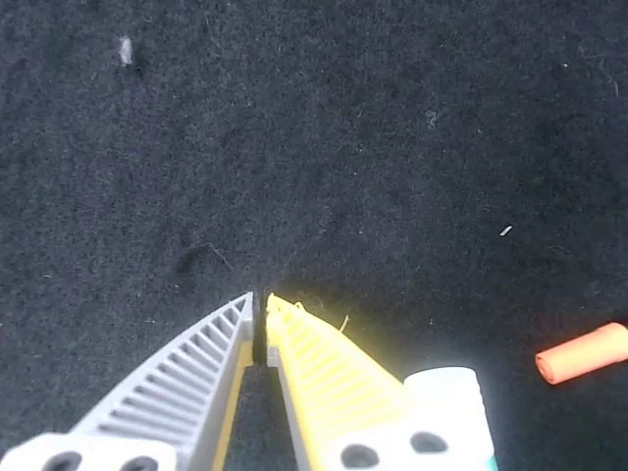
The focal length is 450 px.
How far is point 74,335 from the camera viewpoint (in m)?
0.131

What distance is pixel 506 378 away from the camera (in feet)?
0.431

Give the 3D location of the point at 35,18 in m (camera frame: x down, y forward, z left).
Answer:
(-0.067, 0.142, 0.085)

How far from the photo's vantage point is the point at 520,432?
130mm

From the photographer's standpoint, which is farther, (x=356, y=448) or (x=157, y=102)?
(x=157, y=102)

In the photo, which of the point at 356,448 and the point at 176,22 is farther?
the point at 176,22

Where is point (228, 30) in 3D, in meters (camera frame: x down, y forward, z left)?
(-0.063, 0.141, 0.024)

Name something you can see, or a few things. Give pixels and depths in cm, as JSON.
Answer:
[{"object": "glue stick", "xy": [446, 393], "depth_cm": 12.3}]

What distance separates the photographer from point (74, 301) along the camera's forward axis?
0.434 ft

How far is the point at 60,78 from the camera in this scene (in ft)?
0.457

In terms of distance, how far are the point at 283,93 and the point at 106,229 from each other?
68 mm

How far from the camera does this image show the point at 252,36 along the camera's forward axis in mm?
141

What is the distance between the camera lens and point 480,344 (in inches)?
5.21

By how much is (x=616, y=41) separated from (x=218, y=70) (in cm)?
12.9

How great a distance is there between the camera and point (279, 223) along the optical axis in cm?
13.5

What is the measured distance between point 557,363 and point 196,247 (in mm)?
111

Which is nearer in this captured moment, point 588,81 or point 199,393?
point 199,393
